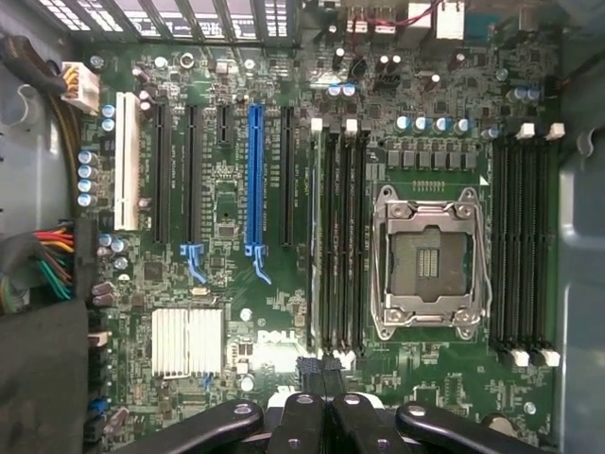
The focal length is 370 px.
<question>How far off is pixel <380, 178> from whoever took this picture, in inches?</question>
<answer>9.9in</answer>
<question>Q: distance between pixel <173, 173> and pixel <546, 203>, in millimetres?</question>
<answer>253mm</answer>
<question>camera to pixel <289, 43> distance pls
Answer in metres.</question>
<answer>0.245m</answer>
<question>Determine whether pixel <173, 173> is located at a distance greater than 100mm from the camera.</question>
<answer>Yes</answer>
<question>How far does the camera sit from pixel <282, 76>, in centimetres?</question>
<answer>24.9cm</answer>
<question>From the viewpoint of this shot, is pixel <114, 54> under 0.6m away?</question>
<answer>Yes</answer>
